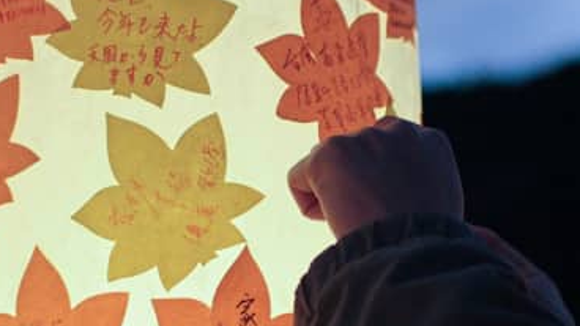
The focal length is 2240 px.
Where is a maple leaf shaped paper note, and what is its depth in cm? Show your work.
Pixel: (166, 200)
Edge pixels: (107, 279), (221, 123)
Span in the image = √((221 - 107)² + (279 - 123)²) = 193 px
True span ≈ 8.9 cm
Distance = focal length × true span / span in the image = 2240 × 8.9 / 193 = 103.3 cm
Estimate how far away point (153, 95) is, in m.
1.038
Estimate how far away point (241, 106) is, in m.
1.045
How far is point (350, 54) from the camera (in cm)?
107.9
